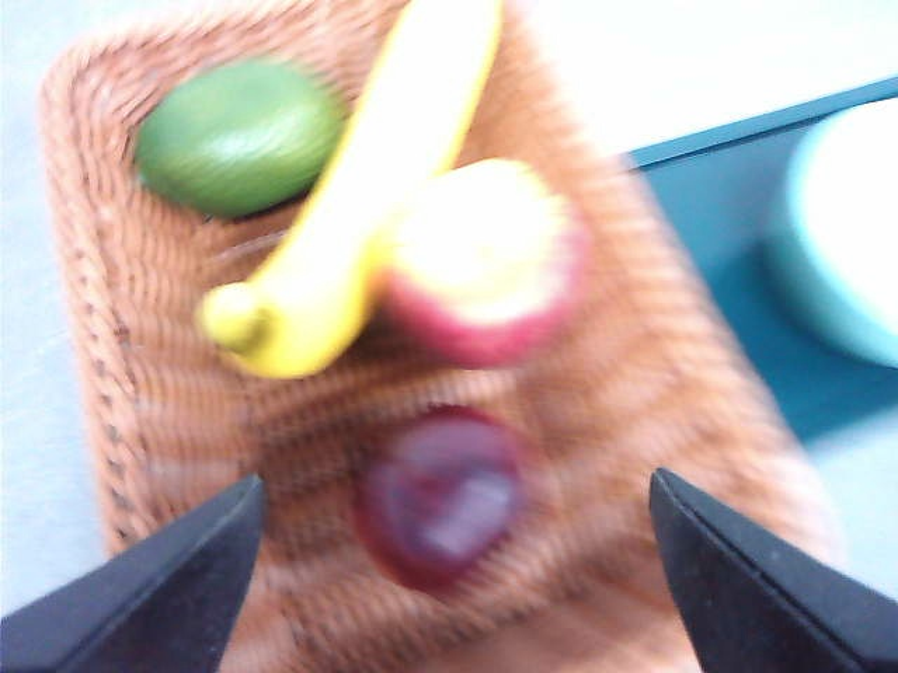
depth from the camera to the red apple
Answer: 20.5 cm
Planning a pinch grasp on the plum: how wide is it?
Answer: 5.5 cm
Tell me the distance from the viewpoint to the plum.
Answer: 18.5 cm
